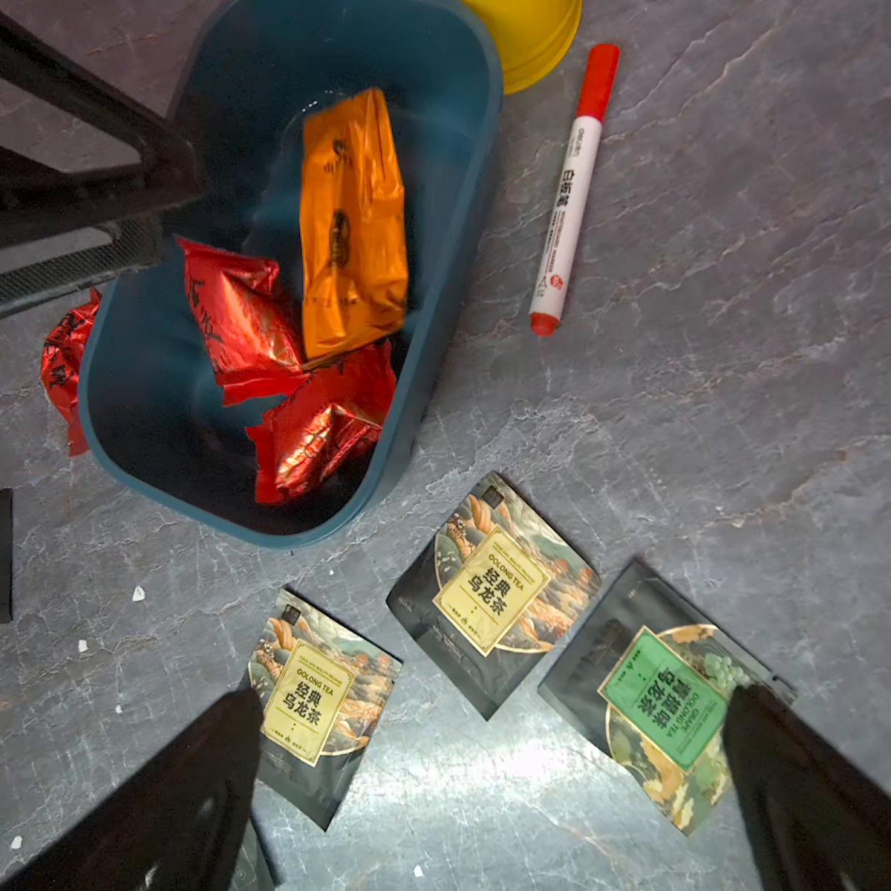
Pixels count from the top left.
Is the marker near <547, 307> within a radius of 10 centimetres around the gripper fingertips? No
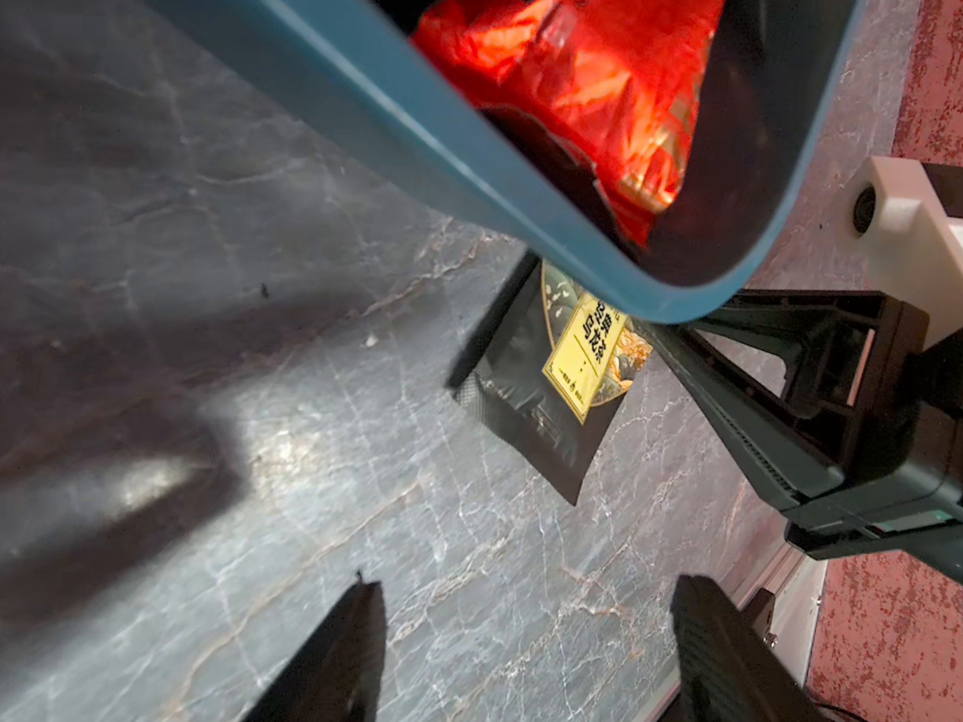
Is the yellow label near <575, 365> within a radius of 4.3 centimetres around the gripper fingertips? No
